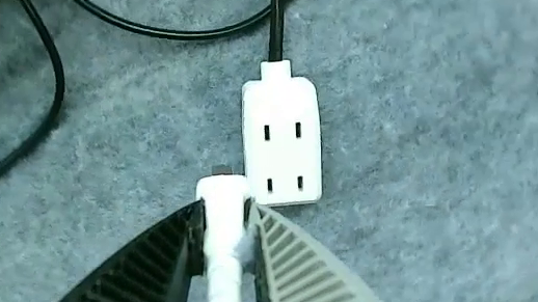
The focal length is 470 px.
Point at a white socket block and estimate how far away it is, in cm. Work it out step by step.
Location: (283, 144)
Opposite edges: (277, 61), (285, 204)
Size in pixels = √((285 - 277)² + (204 - 61)²) = 143 px
Actual size ≈ 5.7 cm
Depth = focal length · actual size / size in pixels = 470 · 5.7 / 143 = 18.7 cm
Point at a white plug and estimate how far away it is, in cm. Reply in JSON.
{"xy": [222, 249], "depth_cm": 12.6}
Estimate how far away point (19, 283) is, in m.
0.218
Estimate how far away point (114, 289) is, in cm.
9.5
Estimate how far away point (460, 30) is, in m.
0.190
